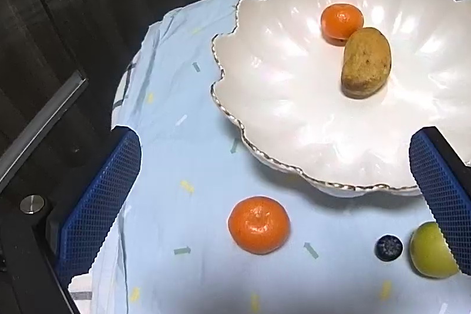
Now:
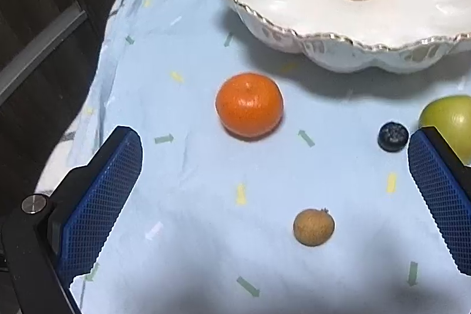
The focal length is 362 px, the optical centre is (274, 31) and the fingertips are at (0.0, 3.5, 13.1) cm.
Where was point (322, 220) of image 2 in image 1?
out of view
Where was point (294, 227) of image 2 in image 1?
out of view
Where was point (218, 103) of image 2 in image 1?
[229, 224]
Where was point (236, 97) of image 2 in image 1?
[246, 222]
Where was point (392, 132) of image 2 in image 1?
[387, 246]
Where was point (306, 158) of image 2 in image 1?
[311, 270]
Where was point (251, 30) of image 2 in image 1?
[254, 155]
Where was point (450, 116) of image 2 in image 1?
[437, 244]
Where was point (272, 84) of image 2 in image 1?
[278, 205]
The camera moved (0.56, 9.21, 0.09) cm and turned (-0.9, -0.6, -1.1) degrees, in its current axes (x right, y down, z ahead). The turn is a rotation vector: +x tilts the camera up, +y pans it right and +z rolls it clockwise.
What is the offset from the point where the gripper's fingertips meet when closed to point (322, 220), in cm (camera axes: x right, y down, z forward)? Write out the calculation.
Same point in image 1: out of view, so can't triangulate
Estimated depth ≈ 17.9 cm
Right of the camera ≈ 2.6 cm
Down from the camera ≈ 10.4 cm
From the fingertips = (right, down, depth) − fingertips = (2.6, 10.4, 17.9) − (0.0, 3.5, 13.1) = (2.6, 6.9, 4.8) cm
Between the fingers? no
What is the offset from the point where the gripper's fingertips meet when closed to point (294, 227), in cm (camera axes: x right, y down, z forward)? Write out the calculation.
Same point in image 1: out of view, so can't triangulate
Estimated depth ≈ 18.3 cm
Right of the camera ≈ 1.1 cm
Down from the camera ≈ 11.0 cm
From the fingertips = (right, down, depth) − fingertips = (1.1, 11.0, 18.3) − (0.0, 3.5, 13.1) = (1.1, 7.5, 5.2) cm
Between the fingers? no
